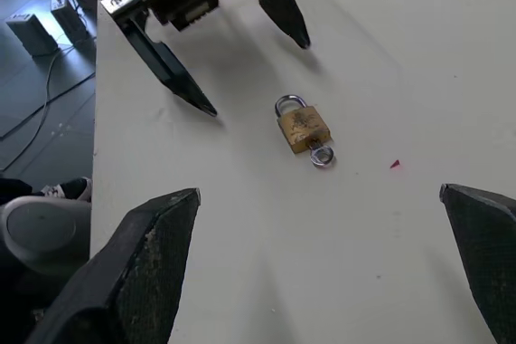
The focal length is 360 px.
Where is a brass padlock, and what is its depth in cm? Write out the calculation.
Location: (305, 131)
Opposite edges: (288, 140), (323, 121)
Size in the image = √((323 − 288)² + (140 − 121)²) = 40 px
Physical size ≈ 2.3 cm
Depth = focal length × physical size ÷ size in the image = 360 × 2.3 ÷ 40 = 20.7 cm
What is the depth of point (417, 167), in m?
0.19
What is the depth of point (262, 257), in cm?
16.8
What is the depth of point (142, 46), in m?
0.21
